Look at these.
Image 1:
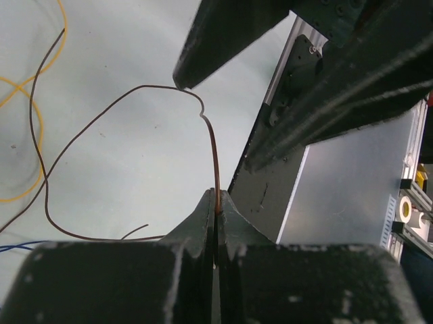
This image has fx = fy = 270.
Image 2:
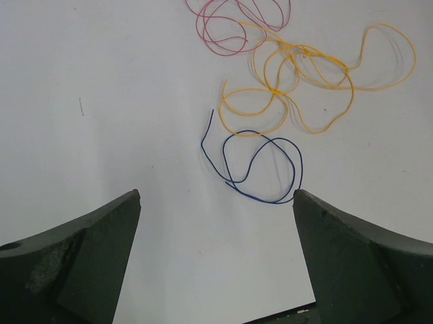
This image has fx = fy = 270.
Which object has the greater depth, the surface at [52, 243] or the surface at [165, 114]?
surface at [165, 114]
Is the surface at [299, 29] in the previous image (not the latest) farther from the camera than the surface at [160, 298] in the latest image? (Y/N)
Y.
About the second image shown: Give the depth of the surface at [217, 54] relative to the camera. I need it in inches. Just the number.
14.9
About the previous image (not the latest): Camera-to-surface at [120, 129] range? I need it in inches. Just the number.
12.1
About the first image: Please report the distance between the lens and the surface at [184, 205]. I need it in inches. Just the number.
13.7
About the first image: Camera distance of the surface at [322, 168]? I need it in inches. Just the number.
20.3
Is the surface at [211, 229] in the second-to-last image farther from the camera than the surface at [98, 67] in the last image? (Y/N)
N.
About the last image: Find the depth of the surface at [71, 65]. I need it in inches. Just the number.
13.9
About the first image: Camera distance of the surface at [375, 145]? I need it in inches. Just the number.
25.0
